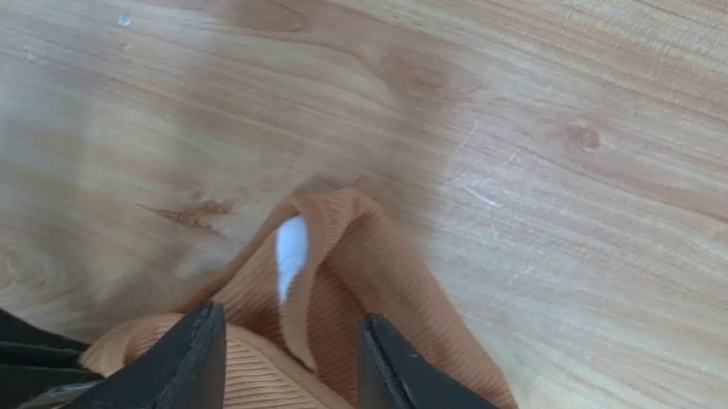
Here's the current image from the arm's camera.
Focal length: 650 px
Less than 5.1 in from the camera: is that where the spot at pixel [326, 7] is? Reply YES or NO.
NO
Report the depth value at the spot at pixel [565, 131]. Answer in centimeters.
~18.5 cm
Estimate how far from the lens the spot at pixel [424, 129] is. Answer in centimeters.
~18.6 cm
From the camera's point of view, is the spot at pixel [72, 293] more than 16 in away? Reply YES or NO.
NO
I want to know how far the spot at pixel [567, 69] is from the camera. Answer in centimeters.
~18.2 cm
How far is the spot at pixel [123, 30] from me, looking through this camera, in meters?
~0.183 m
